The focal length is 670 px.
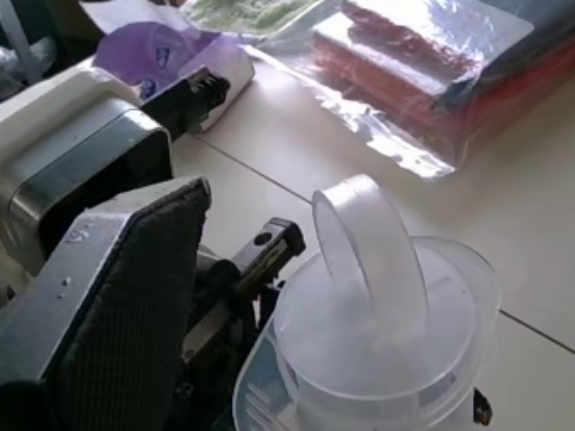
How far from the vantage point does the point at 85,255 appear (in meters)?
0.074

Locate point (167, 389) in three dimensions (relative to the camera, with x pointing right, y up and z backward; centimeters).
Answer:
(-1.5, -2.1, -8.6)

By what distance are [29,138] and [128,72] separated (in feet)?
1.459

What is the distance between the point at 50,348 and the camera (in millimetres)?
63

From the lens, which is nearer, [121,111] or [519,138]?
[121,111]

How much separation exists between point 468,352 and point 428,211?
1.029 ft

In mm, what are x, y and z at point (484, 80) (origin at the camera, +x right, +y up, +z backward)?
(136, 93, -451)

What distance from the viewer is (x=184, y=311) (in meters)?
0.092

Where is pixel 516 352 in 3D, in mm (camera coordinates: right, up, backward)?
(118, -70, -343)

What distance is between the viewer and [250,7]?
72.3 cm

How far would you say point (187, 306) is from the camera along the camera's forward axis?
0.094m

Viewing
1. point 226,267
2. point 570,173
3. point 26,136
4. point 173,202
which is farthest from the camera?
point 570,173

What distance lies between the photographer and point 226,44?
581 mm

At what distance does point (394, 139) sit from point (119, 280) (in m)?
0.411

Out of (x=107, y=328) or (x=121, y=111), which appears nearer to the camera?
(x=107, y=328)

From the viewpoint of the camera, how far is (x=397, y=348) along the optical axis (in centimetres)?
12.9

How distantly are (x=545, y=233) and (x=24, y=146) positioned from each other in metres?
0.321

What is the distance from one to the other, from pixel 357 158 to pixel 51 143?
0.350 metres

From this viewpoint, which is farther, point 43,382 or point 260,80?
point 260,80

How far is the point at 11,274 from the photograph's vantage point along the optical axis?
0.630 ft

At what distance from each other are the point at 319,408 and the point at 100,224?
0.070 meters

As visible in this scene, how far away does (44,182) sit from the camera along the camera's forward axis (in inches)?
6.20

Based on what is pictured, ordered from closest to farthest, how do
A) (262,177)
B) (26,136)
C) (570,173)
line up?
(26,136)
(570,173)
(262,177)
